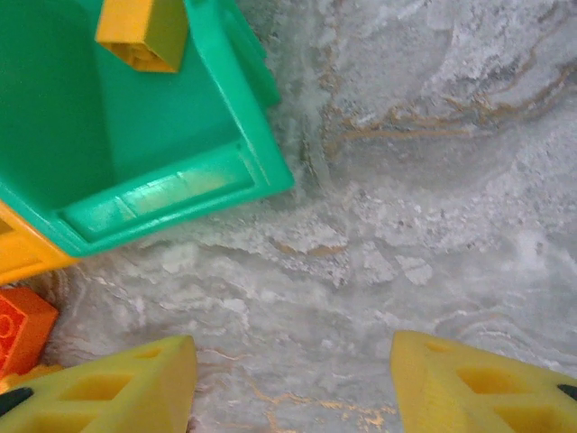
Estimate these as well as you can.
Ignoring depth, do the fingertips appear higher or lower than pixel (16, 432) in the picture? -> higher
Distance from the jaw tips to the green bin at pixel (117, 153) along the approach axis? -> 13.8 cm
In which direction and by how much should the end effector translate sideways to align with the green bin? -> left: 10.4 cm
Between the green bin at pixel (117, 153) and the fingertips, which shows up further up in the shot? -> the green bin at pixel (117, 153)
